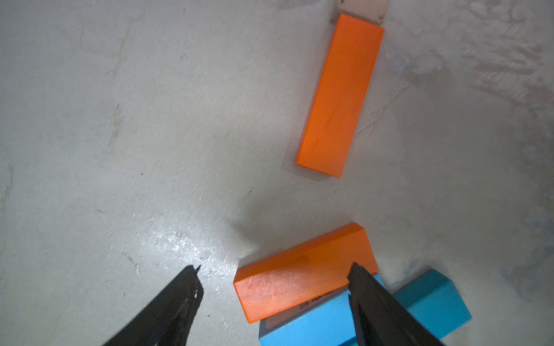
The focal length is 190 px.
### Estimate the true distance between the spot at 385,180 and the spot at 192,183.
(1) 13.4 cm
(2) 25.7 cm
1

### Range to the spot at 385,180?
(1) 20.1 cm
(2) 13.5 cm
2

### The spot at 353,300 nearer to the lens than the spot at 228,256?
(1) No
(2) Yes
2

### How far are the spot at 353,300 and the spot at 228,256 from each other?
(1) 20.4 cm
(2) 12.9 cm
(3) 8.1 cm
3

